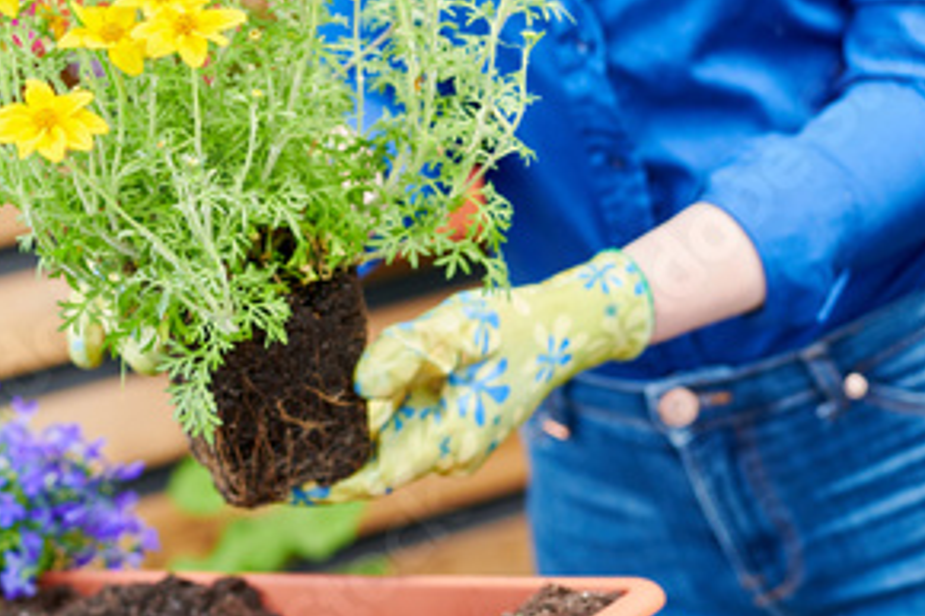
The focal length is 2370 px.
the gardening glove near (486, 368) z distance from camera (centimetres) ... 112
distance from camera to the marigold plant near (237, 78) (centimetres) ... 107
